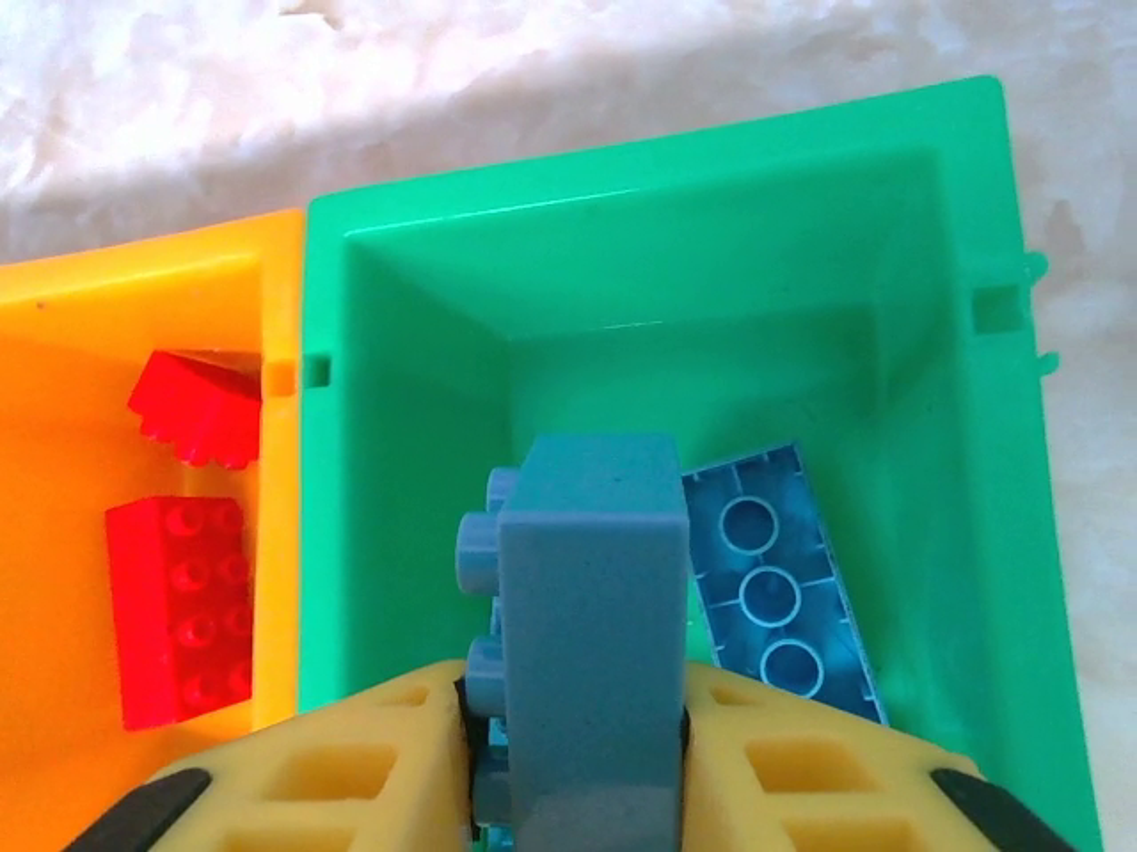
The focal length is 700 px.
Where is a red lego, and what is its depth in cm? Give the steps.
Pixel: (180, 567)
Endpoints: (173, 497), (192, 716)
Size in the image = √((192 − 173)² + (716 − 497)²) = 220 px
Actual size ≈ 6.2 cm
Distance from the camera = focal length × actual size / size in the image = 700 × 6.2 / 220 = 19.7 cm
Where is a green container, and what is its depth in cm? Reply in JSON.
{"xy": [814, 276], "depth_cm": 15.2}
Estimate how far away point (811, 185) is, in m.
0.11
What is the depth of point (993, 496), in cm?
9.4
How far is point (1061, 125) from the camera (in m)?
0.17
